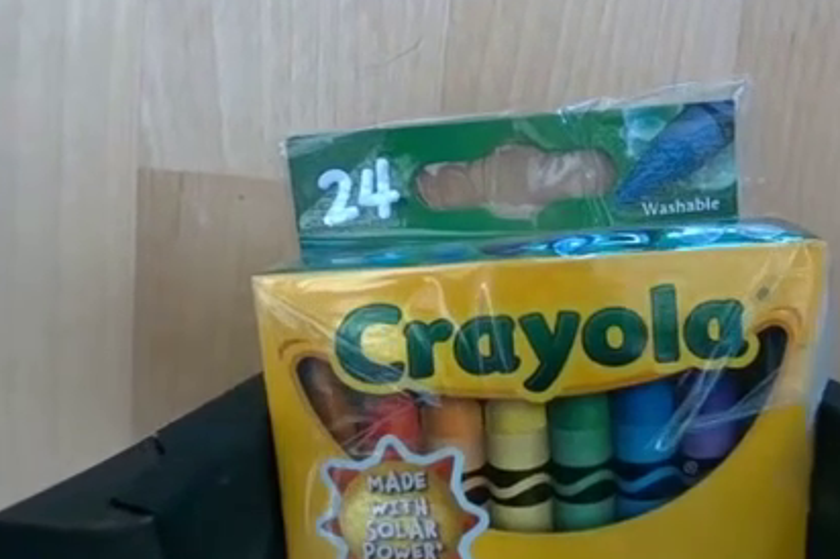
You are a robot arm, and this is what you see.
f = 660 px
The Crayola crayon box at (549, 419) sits 0.031 m from the gripper's fingertips.
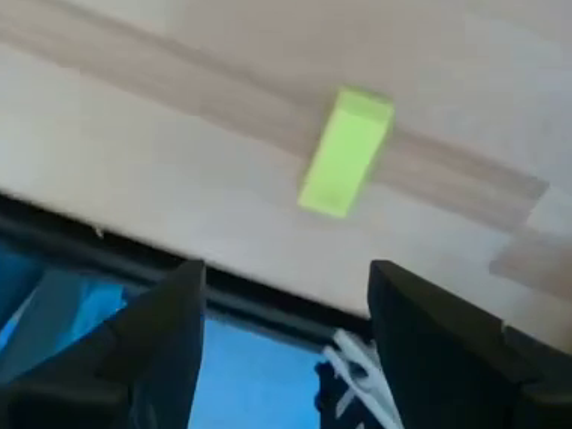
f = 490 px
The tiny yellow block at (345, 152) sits 0.084 m from the gripper's fingertips.
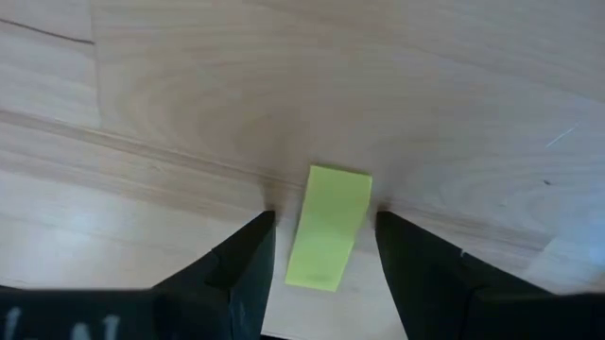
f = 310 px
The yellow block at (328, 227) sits 0.004 m from the gripper's fingertips.
